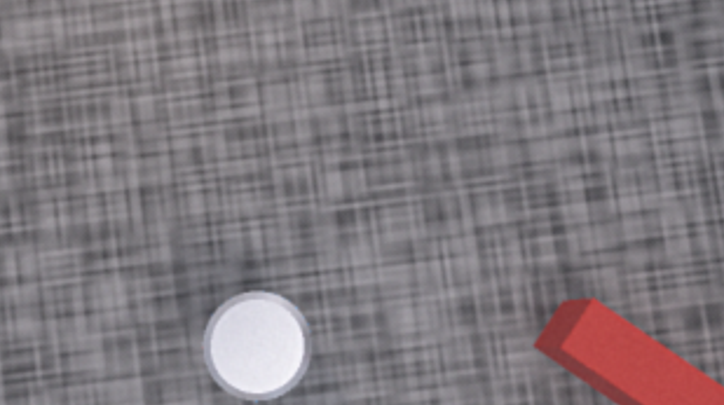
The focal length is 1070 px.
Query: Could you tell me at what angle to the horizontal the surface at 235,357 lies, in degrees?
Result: 0
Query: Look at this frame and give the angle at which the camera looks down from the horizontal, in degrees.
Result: 82
